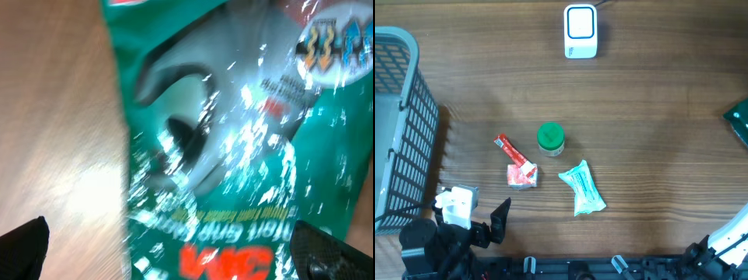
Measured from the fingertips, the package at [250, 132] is 7 centimetres away.
